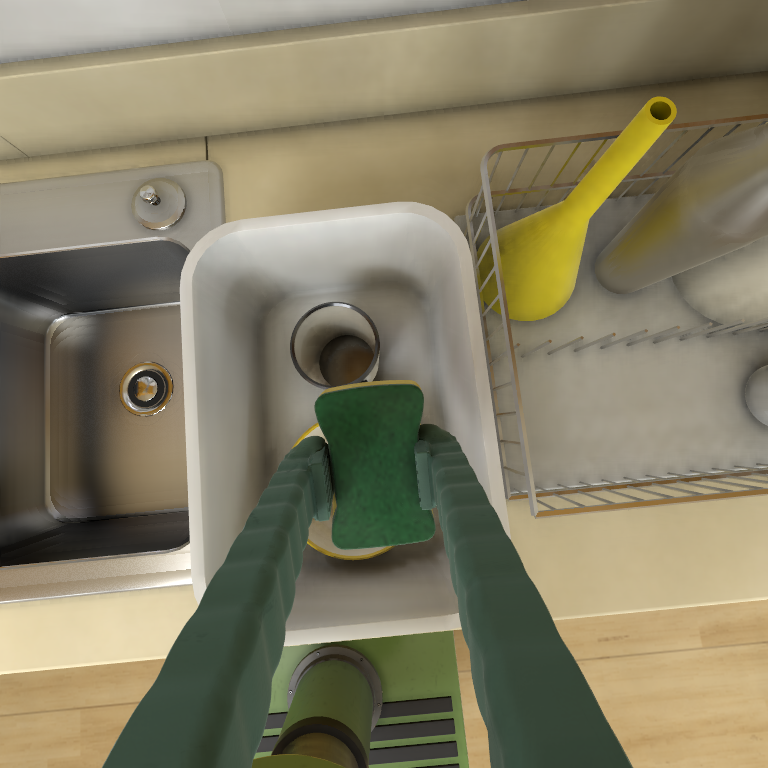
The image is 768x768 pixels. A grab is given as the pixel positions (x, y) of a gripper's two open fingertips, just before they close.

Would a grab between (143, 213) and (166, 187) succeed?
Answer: Yes

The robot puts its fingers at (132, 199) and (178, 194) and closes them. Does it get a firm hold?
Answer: Yes

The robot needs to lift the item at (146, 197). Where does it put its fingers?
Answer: [[143, 212], [167, 188]]

